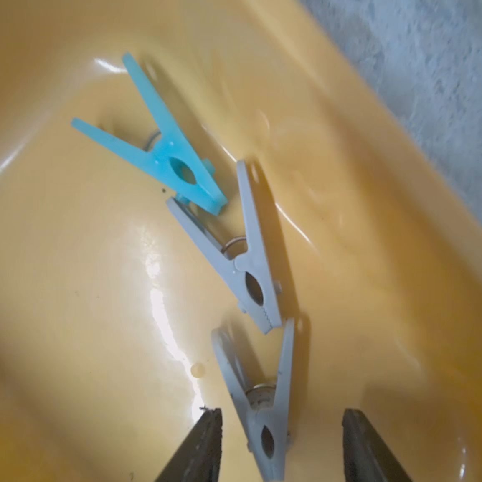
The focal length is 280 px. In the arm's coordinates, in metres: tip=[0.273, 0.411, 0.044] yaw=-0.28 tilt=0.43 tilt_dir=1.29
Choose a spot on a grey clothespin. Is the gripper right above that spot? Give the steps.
Grey clothespin: at (266, 426)
Where the gripper would land: (284, 399)
Offset right in the picture ≈ -0.007 m
Offset up in the picture ≈ -0.009 m
Picture right, in the arm's axes = (cos(yaw), sin(yaw)) = (cos(-0.28), sin(-0.28)) = (0.961, -0.276)
Picture up, in the arm's axes = (-sin(yaw), cos(yaw)) = (0.276, 0.961)
Move = offset right · picture right + offset up · picture up = -0.007 · (0.961, -0.276) + (-0.009) · (0.276, 0.961) = (-0.009, -0.007) m
New position = tip + move = (0.273, 0.411) + (-0.009, -0.007) = (0.264, 0.404) m
Length of the move = √((-0.009)² + (-0.007)²) = 0.011 m
Lined up (within 0.02 m)? 0.011 < 0.02, so yes
